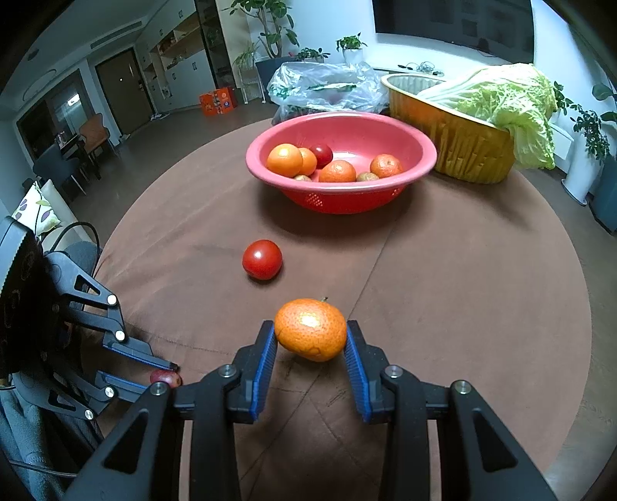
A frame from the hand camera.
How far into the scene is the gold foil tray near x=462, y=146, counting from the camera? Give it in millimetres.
209
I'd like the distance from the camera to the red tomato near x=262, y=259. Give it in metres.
0.174
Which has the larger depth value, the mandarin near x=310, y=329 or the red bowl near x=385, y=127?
red bowl
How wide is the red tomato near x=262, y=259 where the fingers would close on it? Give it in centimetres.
3.2
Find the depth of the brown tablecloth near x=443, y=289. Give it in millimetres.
166
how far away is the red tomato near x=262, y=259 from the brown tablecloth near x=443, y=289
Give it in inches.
5.6
